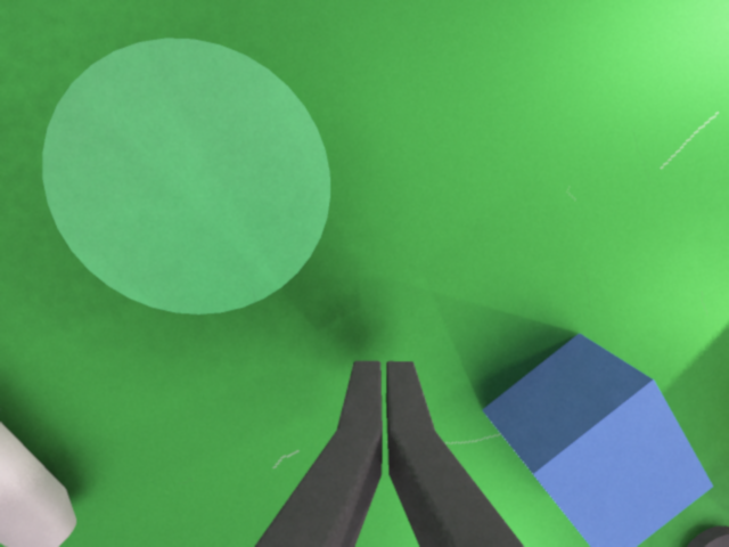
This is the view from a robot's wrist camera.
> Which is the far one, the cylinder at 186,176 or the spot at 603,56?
spot at 603,56
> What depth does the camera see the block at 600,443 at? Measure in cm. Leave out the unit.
10.2
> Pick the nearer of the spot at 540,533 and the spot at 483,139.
spot at 483,139
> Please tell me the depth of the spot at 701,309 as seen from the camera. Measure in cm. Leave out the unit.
12.9
